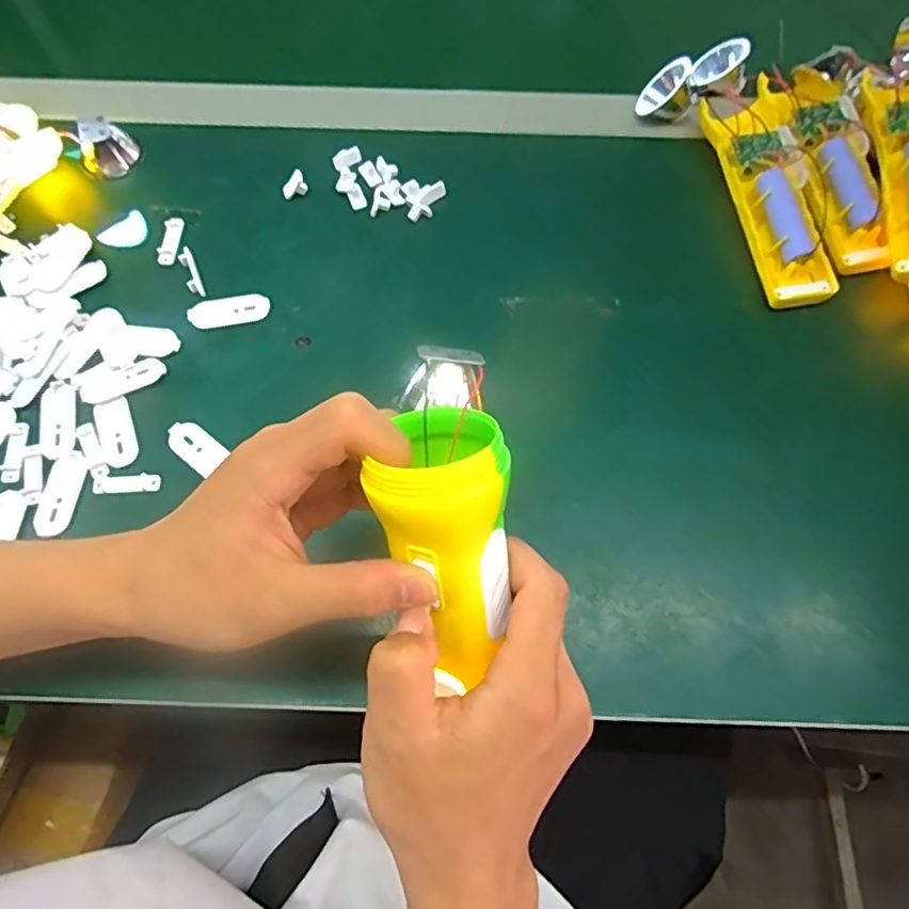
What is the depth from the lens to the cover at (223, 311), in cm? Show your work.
Edges: (187, 318), (271, 305)
Real size across the line of sight ≈ 5.4 cm
Apparent size = √((271 - 187)² + (318 - 305)²) = 85 px
Focal length ≈ 620 px
Depth = focal length × real size / apparent size = 620 × 5.4 / 85 = 39.4 cm
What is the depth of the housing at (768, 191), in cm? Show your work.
Edges: (740, 107), (814, 304)
Real size across the line of sight ≈ 13.8 cm
Apparent size = √((814 - 740)² + (304 - 107)²) = 210 px
Depth = focal length × real size / apparent size = 620 × 13.8 / 210 = 40.7 cm
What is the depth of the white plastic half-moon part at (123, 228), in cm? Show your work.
Edges: (101, 244), (143, 215)
Real size across the line of sight ≈ 3.4 cm
Apparent size = √((143 - 101)² + (244 - 215)²) = 51 px
Depth = focal length × real size / apparent size = 620 × 3.4 / 51 = 41.3 cm
